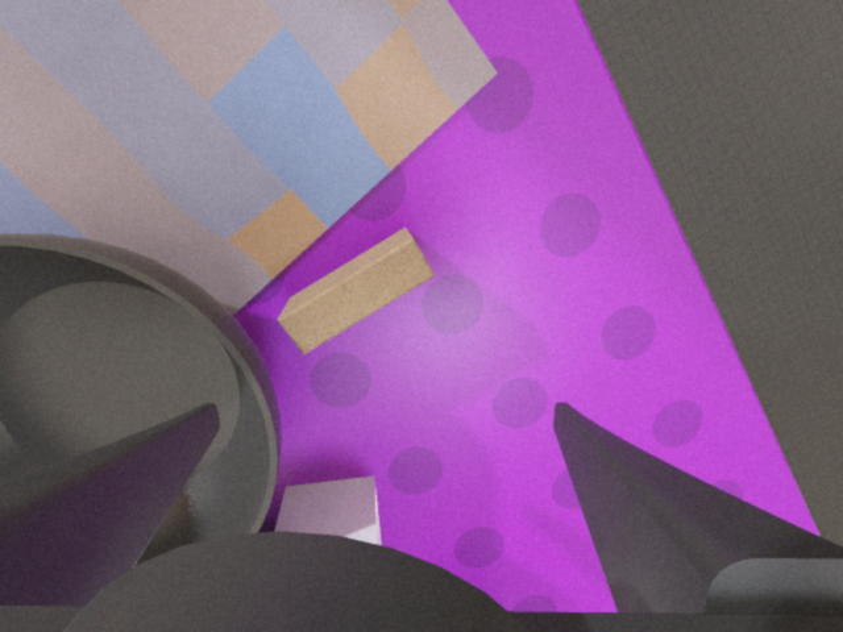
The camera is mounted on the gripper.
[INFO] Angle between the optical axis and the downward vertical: 19 deg
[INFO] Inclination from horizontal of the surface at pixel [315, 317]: 0 deg
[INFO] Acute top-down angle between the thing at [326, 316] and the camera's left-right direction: 30 deg
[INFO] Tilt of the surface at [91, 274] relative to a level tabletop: 41 deg
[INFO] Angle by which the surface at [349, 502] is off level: 90 deg
